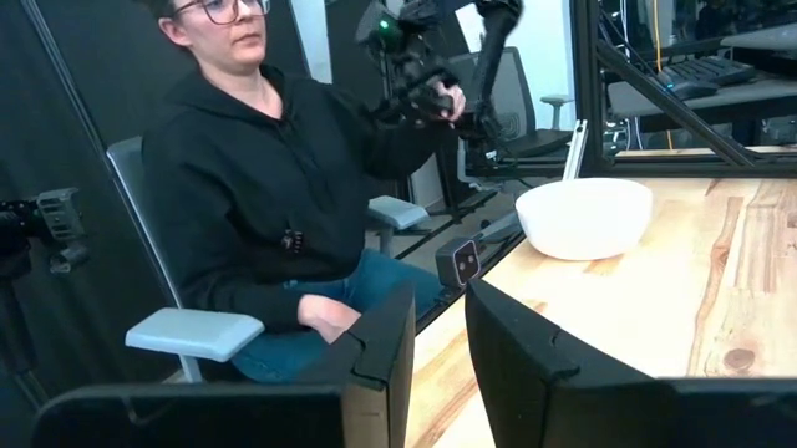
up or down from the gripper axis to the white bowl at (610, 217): down
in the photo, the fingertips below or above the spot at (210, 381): above
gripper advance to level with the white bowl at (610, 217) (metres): 0.321
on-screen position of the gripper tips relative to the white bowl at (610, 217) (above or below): below
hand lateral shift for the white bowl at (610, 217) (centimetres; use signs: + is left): -21.3
